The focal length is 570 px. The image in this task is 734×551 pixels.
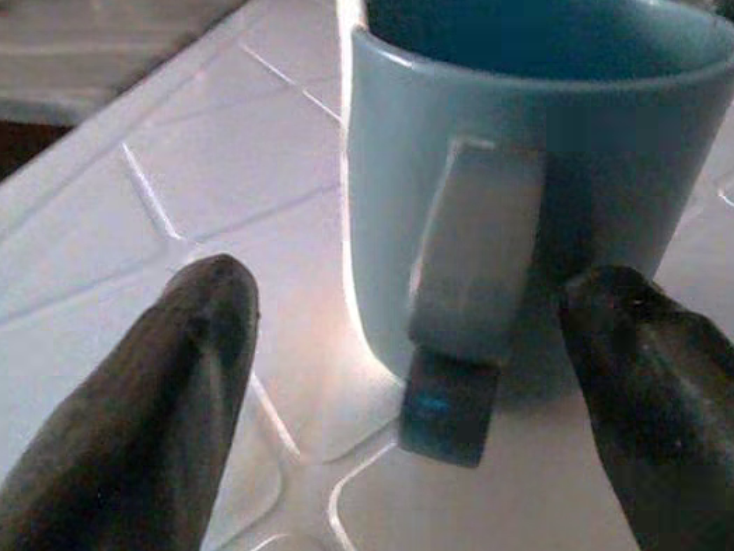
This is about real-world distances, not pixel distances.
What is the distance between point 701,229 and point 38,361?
0.231 m

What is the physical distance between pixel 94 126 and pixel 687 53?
0.258 metres

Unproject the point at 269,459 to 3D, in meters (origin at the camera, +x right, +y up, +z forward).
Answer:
(-0.023, -0.043, 0.134)

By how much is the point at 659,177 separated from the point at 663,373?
4.3 centimetres

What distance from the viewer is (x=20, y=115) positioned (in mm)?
316

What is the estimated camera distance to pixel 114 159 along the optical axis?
0.250m

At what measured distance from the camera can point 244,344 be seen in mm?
92

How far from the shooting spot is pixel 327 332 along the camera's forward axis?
6.56 inches

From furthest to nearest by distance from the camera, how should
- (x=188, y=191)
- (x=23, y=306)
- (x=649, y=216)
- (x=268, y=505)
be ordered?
(x=188, y=191) → (x=23, y=306) → (x=268, y=505) → (x=649, y=216)

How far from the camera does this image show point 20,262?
189mm

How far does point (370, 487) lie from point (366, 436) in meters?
0.013

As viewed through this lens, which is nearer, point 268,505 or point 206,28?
point 268,505

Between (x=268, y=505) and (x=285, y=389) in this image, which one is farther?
(x=285, y=389)

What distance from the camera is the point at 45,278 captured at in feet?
0.602

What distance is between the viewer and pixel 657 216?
10.6cm

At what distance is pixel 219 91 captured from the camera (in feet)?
1.036

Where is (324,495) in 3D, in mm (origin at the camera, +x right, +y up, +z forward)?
(-10, -49, 127)

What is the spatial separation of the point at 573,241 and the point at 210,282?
63 mm

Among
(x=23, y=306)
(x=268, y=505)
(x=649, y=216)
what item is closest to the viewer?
(x=649, y=216)

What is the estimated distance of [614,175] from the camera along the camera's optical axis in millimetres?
93

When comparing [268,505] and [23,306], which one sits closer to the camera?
[268,505]

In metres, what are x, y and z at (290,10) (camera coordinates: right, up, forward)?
(-0.063, 0.219, 0.461)

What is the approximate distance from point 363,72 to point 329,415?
84 mm
